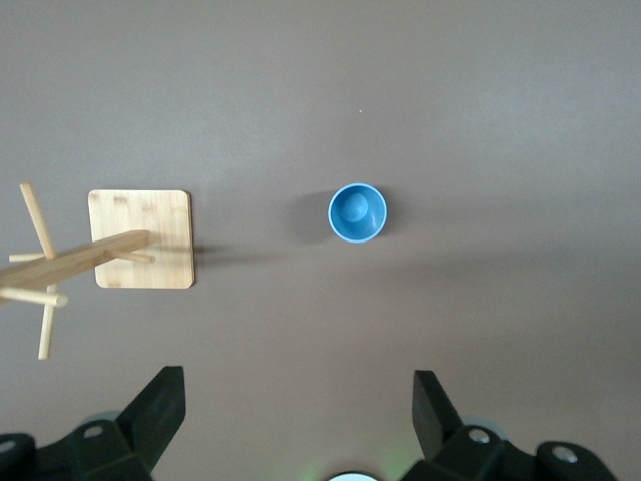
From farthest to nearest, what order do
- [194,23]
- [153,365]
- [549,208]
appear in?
1. [153,365]
2. [549,208]
3. [194,23]

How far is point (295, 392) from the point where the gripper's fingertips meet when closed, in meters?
0.555

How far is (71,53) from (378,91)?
0.469 m

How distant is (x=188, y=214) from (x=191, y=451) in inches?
17.07

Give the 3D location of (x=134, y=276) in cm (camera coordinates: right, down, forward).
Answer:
(-31.1, 5.1, 63.5)

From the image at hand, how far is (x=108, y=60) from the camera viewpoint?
585 millimetres

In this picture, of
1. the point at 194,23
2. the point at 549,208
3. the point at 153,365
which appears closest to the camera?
the point at 194,23

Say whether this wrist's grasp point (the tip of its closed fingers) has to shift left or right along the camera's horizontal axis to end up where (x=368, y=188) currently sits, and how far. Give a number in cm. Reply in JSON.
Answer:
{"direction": "right", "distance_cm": 7.4}

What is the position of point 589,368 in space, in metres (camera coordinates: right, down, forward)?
(0.465, 0.216, 0.673)

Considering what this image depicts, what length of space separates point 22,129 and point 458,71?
2.240ft

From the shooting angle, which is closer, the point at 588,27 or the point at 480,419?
the point at 588,27

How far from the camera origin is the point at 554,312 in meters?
0.656

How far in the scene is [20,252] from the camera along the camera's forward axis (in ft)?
2.107

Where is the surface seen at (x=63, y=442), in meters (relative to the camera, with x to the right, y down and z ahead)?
(-0.072, 0.055, 0.106)

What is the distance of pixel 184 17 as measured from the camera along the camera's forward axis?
57.5cm

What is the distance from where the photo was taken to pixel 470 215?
62.7cm

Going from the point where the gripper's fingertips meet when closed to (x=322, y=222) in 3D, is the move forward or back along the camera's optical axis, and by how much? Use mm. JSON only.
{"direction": "forward", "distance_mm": 466}

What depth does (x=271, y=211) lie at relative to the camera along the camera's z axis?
0.626 meters

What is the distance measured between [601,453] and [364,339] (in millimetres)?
490

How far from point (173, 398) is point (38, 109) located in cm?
65.5

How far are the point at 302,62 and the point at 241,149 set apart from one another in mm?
161

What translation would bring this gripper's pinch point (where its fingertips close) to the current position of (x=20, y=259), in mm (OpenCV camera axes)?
(-359, -45, 304)

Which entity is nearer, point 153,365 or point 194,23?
point 194,23

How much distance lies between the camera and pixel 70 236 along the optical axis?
0.633 metres

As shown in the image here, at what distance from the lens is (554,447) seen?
10.3 centimetres

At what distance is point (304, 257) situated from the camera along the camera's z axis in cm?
63.9

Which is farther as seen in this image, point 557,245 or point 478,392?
point 478,392
